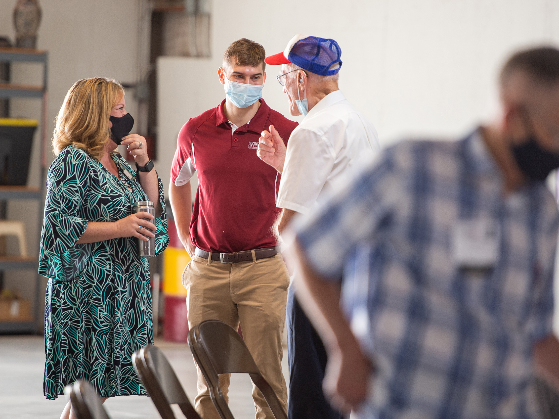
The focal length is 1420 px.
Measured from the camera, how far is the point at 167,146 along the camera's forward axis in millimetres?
14209

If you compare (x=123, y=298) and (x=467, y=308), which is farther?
(x=123, y=298)

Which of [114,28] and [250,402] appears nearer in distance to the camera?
[250,402]

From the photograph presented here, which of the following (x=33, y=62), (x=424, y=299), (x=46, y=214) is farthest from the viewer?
(x=33, y=62)

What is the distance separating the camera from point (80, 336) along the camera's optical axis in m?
5.08

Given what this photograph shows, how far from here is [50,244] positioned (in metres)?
5.06

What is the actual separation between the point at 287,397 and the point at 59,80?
8.94m

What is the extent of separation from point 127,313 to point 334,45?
128 cm

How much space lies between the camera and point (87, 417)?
2552mm

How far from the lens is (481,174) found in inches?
88.5

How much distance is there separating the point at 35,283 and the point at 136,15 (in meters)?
3.07

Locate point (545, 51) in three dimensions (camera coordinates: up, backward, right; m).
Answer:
(0.25, -2.20, 0.41)

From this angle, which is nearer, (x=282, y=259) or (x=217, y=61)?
(x=282, y=259)

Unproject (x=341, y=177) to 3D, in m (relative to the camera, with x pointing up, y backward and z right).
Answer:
(0.10, -4.53, 0.20)

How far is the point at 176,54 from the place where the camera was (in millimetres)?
14537

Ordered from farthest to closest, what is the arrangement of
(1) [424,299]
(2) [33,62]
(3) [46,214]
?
(2) [33,62] > (3) [46,214] > (1) [424,299]

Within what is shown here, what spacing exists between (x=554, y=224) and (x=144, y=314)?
312 cm

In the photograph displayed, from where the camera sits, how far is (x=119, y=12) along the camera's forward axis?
14.9 m

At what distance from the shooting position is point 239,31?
1316cm

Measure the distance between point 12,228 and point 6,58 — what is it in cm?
162

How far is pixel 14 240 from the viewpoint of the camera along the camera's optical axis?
554 inches

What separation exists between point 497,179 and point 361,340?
369 millimetres

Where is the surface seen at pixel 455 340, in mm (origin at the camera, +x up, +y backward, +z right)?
(-207, -2233, 276)
